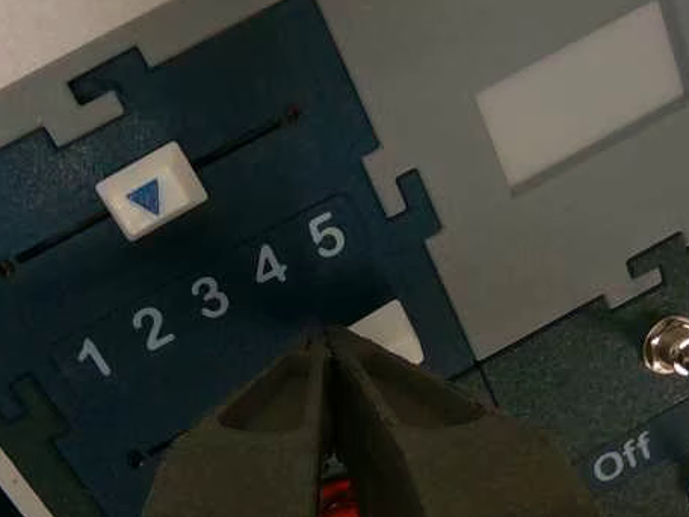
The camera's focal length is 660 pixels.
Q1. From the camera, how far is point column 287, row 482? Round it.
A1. 3in.

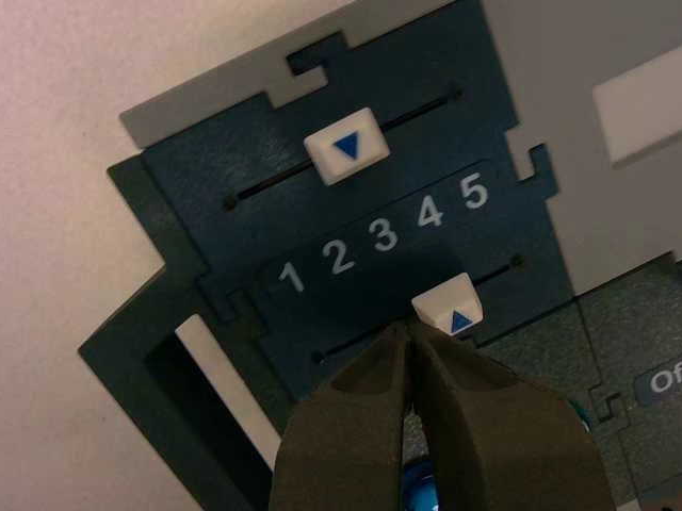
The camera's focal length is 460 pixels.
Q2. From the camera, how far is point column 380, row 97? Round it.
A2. 5in.

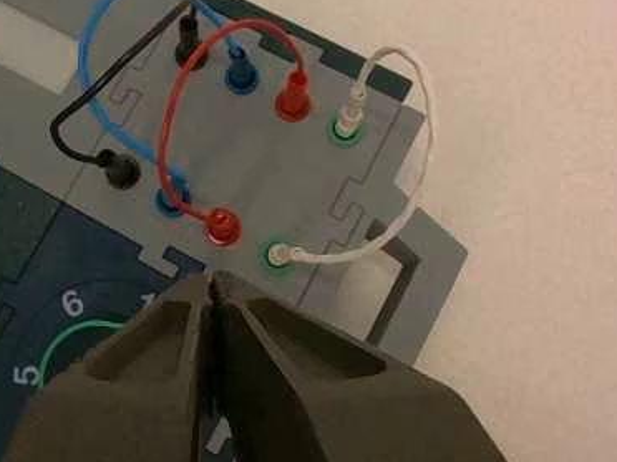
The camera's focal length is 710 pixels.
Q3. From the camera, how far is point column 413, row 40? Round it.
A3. 15in.

